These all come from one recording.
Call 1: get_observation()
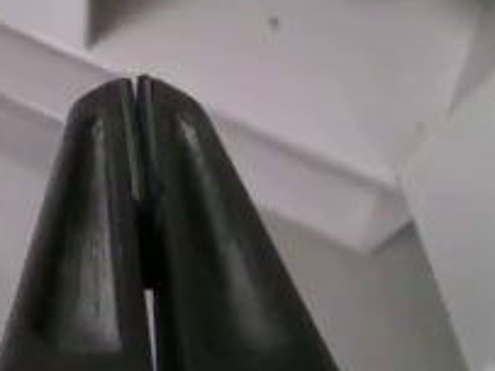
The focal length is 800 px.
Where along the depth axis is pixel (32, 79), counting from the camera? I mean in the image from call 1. 74.2cm
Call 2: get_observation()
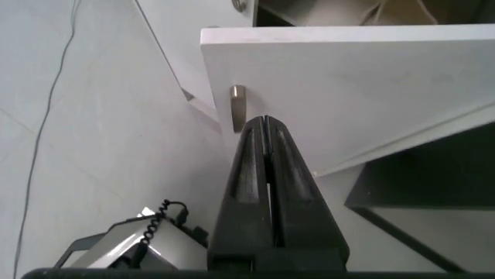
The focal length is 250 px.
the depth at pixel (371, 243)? 88.6cm
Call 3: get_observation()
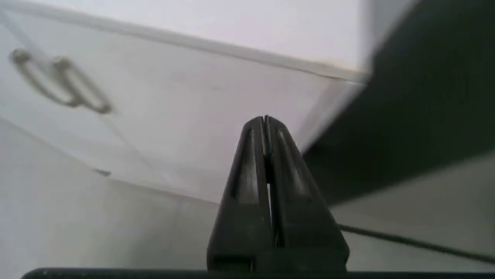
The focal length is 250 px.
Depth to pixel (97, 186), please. 94.8cm
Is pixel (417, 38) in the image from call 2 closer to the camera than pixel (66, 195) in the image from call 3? yes
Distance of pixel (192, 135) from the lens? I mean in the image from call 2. 99.3cm
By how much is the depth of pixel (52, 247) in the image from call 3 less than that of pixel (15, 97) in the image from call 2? 17.8cm
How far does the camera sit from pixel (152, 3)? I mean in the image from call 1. 65.6cm
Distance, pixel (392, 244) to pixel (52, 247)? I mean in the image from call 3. 125.5cm
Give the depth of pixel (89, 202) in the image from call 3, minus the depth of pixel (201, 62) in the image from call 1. 28.7cm
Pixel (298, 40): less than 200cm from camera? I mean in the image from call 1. yes
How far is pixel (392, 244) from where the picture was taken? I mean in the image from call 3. 95.6cm
